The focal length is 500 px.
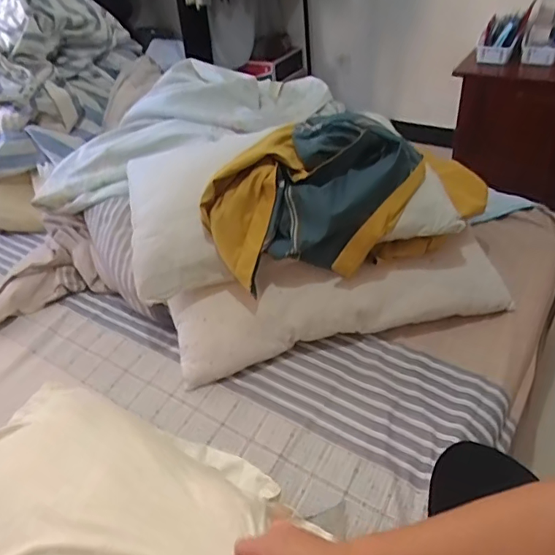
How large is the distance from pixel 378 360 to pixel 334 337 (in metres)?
0.093

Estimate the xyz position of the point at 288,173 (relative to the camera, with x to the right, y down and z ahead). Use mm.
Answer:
(19, -182, 883)

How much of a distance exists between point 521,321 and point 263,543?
701 millimetres

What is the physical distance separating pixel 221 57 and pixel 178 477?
1.956 meters

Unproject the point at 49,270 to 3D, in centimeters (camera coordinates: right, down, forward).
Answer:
(-52.2, -1.6, 115.4)

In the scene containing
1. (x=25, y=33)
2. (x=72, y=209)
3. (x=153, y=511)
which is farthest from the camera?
(x=25, y=33)

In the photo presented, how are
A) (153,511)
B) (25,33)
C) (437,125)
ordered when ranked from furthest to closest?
(437,125)
(25,33)
(153,511)

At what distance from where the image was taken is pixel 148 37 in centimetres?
247.8

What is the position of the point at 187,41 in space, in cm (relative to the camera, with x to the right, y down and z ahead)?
(-36.9, -96.7, 206.4)

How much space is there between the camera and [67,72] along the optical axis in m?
1.324

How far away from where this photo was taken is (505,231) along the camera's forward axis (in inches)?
44.23

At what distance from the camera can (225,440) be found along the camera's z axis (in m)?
0.852

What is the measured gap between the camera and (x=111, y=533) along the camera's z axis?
573mm

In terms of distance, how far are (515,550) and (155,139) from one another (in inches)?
41.77

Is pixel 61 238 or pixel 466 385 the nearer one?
pixel 466 385

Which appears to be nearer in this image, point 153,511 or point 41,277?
point 153,511

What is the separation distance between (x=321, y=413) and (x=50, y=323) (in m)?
0.631

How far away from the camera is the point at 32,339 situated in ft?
3.460

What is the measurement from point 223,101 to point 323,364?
25.93 inches

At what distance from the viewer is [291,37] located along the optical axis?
2241 millimetres

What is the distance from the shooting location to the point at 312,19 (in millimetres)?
2140

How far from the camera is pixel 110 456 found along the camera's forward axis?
660 millimetres
